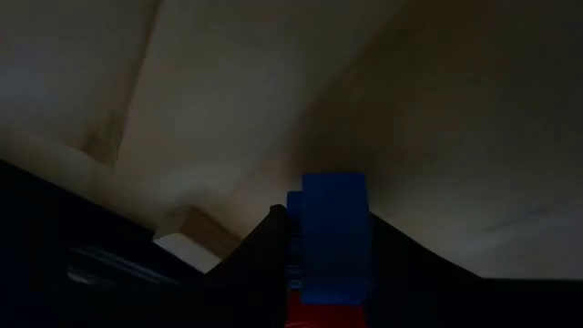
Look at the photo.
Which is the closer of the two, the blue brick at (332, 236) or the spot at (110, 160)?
It looks like the blue brick at (332, 236) is nearer.

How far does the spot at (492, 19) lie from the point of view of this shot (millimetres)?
It's roughly 61 millimetres from the lens.

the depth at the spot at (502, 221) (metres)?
The camera is 0.104 metres from the spot at (502, 221).

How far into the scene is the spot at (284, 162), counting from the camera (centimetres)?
Approximately 10.6 centimetres.

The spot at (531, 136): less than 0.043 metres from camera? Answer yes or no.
No.

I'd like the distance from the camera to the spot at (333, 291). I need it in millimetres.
Somewhere near 81 millimetres.

